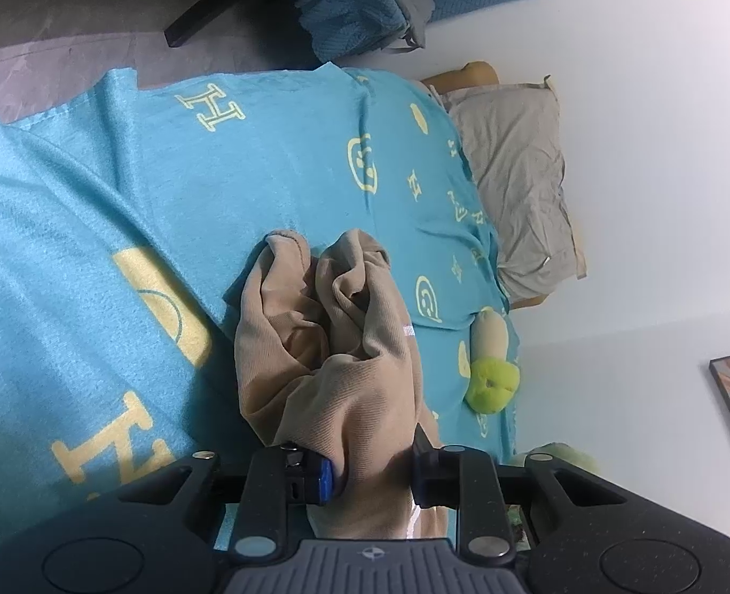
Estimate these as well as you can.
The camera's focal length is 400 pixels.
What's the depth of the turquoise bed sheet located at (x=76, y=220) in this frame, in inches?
It's 5.1 in away.
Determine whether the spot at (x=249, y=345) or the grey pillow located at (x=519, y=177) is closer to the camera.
The spot at (x=249, y=345).
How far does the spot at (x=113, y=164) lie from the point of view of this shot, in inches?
Somewhere near 5.9 in.
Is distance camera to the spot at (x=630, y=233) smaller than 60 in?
Yes
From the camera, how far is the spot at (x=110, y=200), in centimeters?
The spot at (x=110, y=200) sits about 14.3 cm away.
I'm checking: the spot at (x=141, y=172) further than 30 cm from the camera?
No
